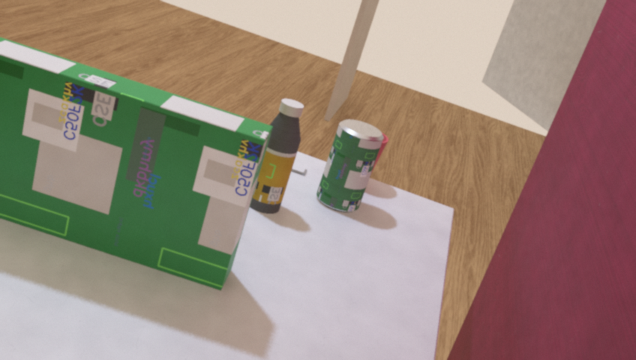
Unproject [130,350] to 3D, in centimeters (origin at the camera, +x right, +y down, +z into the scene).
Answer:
(-17.0, 15.5, 68.7)

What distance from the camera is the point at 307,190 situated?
3.698ft

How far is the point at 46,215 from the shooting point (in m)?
0.809

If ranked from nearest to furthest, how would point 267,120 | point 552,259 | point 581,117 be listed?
point 552,259
point 581,117
point 267,120

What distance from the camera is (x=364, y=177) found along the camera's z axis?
3.532 feet

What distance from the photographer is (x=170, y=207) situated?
0.788 meters

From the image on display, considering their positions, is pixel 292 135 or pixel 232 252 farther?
pixel 292 135

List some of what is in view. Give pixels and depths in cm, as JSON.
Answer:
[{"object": "can", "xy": [349, 166], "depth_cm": 106.0}]

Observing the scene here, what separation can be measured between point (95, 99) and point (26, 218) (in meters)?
0.163

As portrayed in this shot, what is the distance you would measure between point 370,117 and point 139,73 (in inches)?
55.33

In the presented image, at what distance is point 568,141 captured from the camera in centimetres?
100.2

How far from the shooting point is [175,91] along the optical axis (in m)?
4.006

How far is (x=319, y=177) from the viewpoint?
1.187 meters

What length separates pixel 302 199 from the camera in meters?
1.095

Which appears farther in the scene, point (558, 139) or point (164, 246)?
point (558, 139)

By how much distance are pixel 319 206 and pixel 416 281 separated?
19.5 centimetres

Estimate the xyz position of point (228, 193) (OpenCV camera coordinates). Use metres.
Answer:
(-0.092, 0.013, 0.774)

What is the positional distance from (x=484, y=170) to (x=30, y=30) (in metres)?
2.666
